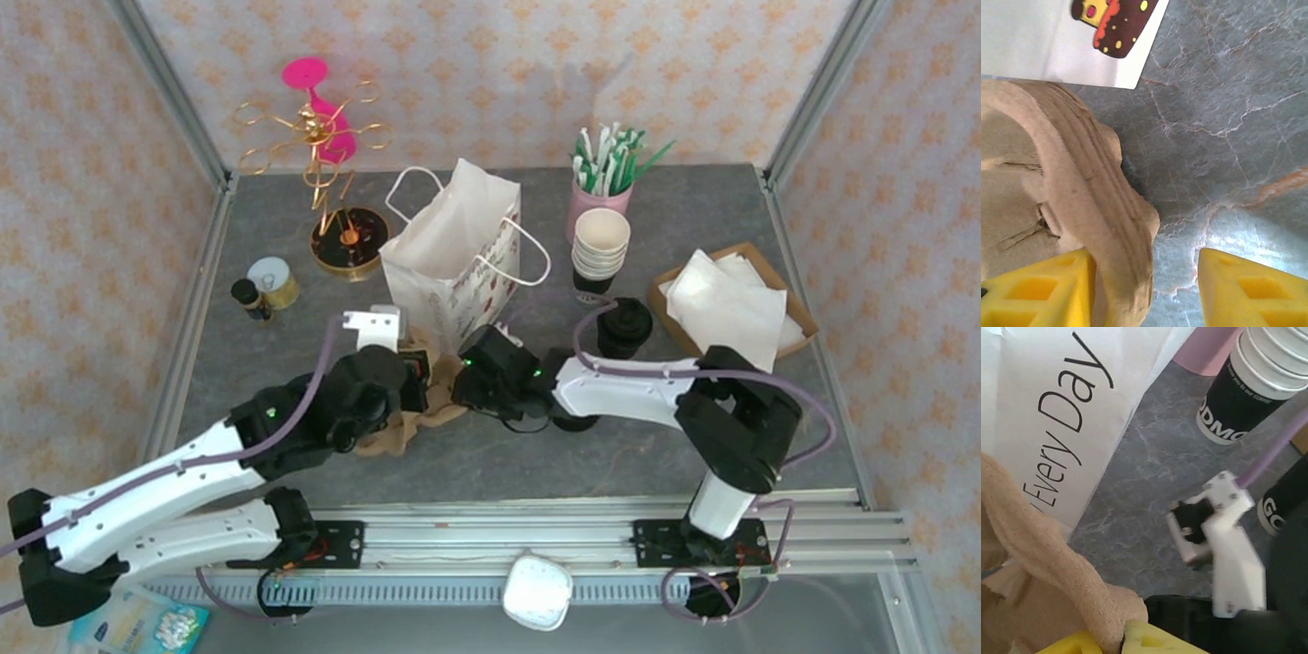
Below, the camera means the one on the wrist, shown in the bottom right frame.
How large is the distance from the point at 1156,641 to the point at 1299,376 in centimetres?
35.1

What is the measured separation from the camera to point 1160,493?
15.86 inches

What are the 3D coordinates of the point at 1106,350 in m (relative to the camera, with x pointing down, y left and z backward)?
(-0.045, 0.012, -0.124)

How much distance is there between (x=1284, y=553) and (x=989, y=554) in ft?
0.316

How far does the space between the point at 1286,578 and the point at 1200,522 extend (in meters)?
0.104

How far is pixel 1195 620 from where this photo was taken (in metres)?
0.182

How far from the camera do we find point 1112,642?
0.079 metres

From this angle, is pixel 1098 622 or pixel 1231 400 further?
pixel 1231 400

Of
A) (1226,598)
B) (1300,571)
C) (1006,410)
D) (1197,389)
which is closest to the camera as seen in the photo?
(1300,571)

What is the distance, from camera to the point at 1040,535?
87mm

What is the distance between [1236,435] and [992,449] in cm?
33.8

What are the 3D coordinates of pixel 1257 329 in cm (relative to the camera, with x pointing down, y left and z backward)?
(-14.6, -10.1, -36.2)

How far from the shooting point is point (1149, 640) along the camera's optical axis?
81mm

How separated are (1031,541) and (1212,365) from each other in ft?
1.571

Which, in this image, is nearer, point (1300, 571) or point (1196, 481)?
point (1300, 571)

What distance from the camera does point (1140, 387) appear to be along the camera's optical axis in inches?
5.29

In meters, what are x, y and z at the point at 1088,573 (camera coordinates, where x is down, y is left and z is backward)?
(0.018, 0.012, -0.084)

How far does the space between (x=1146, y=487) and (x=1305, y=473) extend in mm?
150

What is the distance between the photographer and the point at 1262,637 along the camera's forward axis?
0.591 ft

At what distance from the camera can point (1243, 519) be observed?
43.0 cm

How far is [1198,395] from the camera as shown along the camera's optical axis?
50.5cm

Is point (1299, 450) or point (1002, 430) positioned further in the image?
point (1299, 450)

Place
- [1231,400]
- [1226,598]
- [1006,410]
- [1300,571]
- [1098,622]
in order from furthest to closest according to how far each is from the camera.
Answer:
[1231,400] → [1226,598] → [1006,410] → [1300,571] → [1098,622]
